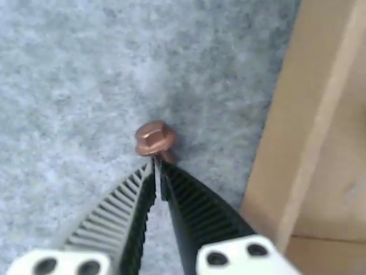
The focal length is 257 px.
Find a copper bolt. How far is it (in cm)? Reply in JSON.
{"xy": [155, 139], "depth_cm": 11.0}
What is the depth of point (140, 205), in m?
0.095
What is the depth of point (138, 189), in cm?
10.1
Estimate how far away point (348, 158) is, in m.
0.138
